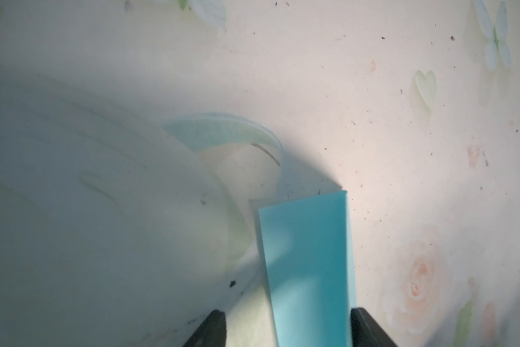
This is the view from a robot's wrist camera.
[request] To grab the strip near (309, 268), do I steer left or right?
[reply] right
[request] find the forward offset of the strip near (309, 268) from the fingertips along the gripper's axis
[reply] 3.0 cm
